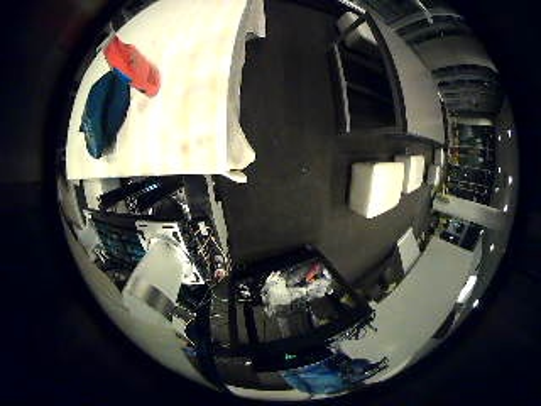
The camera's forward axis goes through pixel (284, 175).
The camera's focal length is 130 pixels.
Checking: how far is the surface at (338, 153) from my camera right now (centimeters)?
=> 111.1 centimeters
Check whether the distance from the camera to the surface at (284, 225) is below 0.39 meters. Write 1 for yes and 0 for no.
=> 0
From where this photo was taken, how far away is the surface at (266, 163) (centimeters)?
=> 90.1 centimeters
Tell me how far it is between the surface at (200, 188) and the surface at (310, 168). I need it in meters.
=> 0.781 meters
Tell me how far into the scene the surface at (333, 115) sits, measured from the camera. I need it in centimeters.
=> 106.9 centimeters
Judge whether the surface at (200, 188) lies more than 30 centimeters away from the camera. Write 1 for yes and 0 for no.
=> 1
